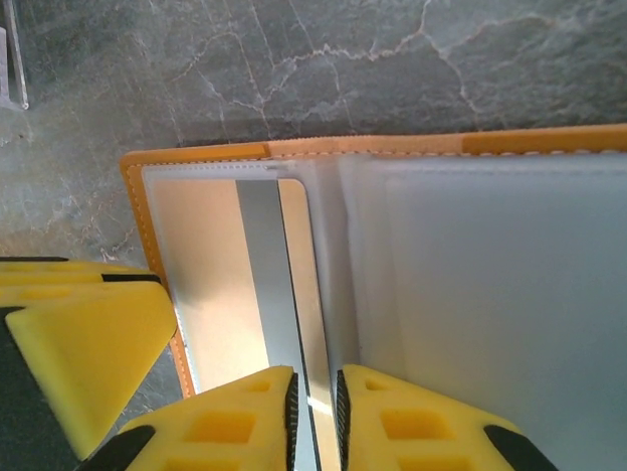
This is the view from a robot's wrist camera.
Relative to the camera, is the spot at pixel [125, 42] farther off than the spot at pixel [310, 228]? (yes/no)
yes

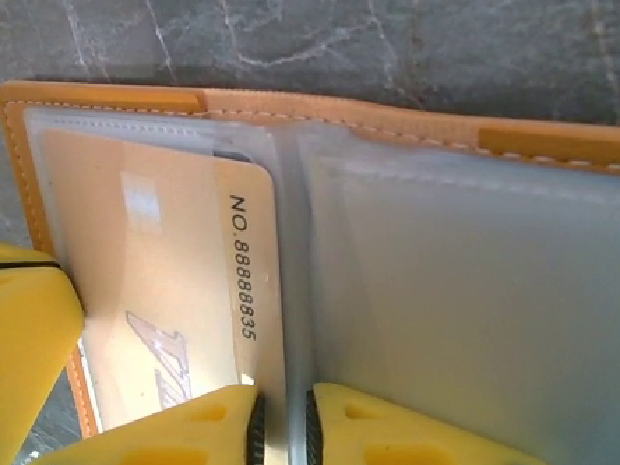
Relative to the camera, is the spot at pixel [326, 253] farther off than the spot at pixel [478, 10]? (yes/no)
yes

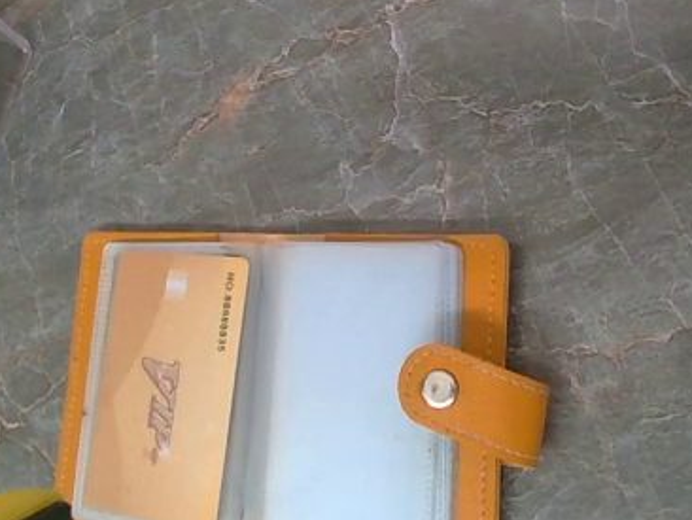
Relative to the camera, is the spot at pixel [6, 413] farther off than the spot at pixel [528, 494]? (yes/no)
yes

